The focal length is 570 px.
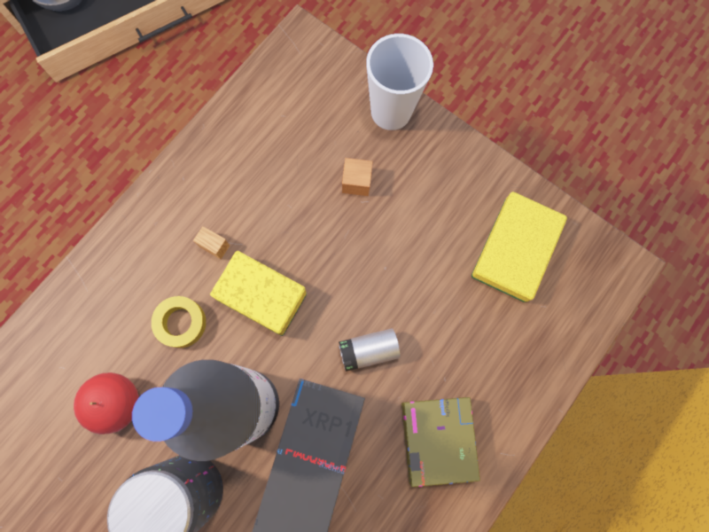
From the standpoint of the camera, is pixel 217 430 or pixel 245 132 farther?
pixel 245 132

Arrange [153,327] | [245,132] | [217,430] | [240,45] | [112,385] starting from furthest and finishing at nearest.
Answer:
[240,45] → [245,132] → [153,327] → [112,385] → [217,430]

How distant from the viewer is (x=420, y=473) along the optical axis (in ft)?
1.922

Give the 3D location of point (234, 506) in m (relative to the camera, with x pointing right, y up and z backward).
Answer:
(-0.125, -0.251, -0.600)

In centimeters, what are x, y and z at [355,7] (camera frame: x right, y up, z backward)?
(0.3, 65.6, -146.1)

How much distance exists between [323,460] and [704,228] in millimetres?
1223

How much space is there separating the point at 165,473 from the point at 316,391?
146mm

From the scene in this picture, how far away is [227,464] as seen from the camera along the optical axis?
0.609 meters

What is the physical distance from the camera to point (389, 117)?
0.659m

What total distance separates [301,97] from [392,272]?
0.243 meters

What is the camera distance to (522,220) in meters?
0.649

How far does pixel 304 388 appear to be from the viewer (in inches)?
20.84

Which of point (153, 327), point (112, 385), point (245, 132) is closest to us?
point (112, 385)

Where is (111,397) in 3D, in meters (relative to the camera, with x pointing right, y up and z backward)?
(-0.241, -0.130, -0.569)

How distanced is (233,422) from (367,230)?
31.3 cm

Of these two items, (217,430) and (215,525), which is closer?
(217,430)

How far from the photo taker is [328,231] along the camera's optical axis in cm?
66.8

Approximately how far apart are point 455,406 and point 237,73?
0.471m

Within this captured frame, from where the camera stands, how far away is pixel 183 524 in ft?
1.555

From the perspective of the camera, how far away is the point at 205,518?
529 millimetres

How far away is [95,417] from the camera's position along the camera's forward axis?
56.4 cm

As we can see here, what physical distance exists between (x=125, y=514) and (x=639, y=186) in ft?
4.299

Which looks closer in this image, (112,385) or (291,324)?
(112,385)
